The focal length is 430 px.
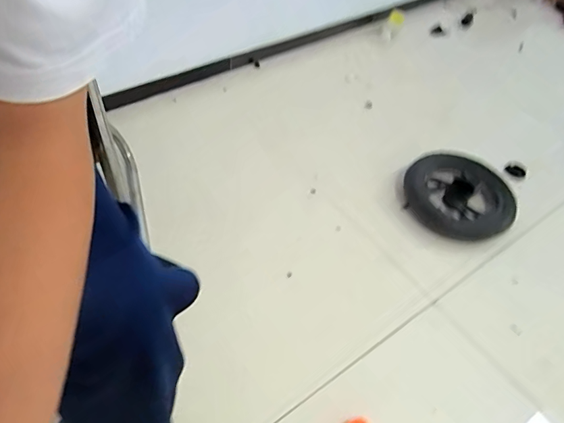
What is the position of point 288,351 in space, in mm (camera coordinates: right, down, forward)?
(16, 345, 1059)

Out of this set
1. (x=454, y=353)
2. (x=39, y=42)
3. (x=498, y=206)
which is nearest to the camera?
(x=39, y=42)

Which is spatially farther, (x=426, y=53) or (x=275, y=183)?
(x=426, y=53)

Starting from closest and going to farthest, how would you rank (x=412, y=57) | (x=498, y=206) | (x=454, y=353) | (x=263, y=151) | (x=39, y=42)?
(x=39, y=42), (x=454, y=353), (x=498, y=206), (x=263, y=151), (x=412, y=57)

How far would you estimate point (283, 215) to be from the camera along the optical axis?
3.665 ft

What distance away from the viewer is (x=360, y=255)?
3.322 ft

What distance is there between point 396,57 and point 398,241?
0.758 meters

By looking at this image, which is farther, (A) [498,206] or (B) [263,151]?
(B) [263,151]

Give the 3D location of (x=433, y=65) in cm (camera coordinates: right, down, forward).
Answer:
(51.6, -49.6, 147.8)

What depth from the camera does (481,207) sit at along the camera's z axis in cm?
106.4

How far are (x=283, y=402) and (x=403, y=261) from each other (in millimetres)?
439

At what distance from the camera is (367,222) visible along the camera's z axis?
1054 mm

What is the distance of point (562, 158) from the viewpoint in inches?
53.30

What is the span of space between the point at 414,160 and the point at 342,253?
35.0cm

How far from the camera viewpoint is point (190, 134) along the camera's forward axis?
48.41 inches

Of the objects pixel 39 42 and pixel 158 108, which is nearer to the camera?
pixel 39 42

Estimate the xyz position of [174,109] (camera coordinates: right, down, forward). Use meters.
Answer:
(-0.317, -0.301, 1.244)

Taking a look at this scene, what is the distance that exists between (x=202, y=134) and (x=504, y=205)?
0.809m

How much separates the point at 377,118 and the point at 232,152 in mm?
454

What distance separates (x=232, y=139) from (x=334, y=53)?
53.1 cm

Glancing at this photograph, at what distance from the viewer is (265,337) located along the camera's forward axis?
108.8cm

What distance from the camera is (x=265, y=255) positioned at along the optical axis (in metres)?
1.129

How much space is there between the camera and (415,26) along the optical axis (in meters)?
1.590
